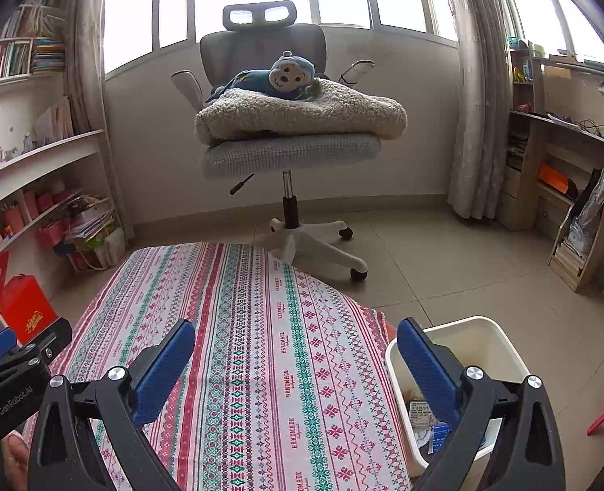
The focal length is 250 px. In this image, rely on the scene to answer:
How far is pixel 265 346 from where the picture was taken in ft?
1.15

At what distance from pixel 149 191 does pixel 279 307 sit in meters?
1.25

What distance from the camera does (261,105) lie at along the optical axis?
0.50 metres

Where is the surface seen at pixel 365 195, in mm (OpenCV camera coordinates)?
(362, -288, 1370)

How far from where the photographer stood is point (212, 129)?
51.4 cm

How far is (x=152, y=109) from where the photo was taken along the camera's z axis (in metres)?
1.01

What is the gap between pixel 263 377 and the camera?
300 millimetres

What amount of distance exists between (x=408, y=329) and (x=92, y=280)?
1493 mm

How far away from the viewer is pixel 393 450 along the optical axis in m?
0.19

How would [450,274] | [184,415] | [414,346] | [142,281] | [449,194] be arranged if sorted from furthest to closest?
[449,194], [450,274], [142,281], [184,415], [414,346]

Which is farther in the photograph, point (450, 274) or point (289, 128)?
point (450, 274)

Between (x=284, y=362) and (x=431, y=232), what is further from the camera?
(x=431, y=232)

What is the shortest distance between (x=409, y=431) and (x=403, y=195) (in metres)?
1.36

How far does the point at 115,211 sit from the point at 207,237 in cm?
62.6

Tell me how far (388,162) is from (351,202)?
0.32 m

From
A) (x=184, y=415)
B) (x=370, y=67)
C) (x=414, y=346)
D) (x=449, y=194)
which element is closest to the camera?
(x=414, y=346)

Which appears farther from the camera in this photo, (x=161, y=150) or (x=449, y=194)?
(x=449, y=194)

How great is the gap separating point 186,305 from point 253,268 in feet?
0.54

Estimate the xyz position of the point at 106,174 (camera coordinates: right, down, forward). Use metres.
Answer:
(-1.130, -0.423, 1.068)

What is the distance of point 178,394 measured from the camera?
0.892 feet

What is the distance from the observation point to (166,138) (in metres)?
1.11

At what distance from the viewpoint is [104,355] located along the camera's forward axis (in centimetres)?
31.3

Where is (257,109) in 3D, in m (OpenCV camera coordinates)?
(-0.099, -0.308, 0.499)
